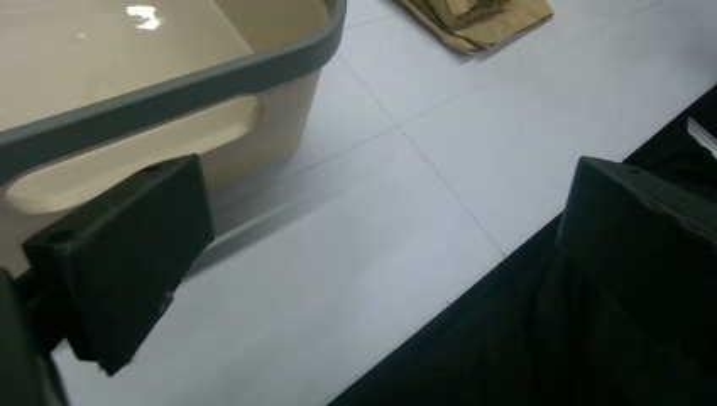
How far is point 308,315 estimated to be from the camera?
0.559 ft

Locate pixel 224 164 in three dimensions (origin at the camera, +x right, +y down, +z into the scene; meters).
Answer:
(-0.061, -0.017, 0.167)

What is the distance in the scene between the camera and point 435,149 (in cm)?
23.7

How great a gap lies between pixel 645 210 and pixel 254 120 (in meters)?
0.133

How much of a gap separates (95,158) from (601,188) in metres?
0.207

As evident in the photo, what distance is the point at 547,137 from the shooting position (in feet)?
0.884

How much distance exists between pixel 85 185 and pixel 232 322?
0.311 feet

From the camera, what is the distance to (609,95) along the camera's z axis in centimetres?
31.2

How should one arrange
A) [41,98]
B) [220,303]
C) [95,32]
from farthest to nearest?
[95,32] → [41,98] → [220,303]

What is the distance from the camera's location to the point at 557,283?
0.918ft

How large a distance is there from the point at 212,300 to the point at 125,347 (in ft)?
0.334

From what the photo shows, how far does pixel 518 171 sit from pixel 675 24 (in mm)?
331

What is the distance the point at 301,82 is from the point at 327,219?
7.4cm

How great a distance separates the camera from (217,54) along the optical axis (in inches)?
9.05

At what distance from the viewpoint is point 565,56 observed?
322 mm

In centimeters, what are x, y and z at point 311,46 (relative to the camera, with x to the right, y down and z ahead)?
(-1.7, -5.8, 13.6)

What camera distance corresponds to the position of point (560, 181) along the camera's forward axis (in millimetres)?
252

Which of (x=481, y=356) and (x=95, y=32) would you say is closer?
(x=95, y=32)

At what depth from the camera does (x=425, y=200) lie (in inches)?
8.55

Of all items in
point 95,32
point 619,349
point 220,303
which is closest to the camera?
point 220,303

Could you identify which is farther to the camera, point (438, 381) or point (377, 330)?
point (438, 381)

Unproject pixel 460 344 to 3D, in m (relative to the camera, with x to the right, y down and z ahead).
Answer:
(0.073, 0.099, 0.254)

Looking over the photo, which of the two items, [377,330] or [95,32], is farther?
[95,32]
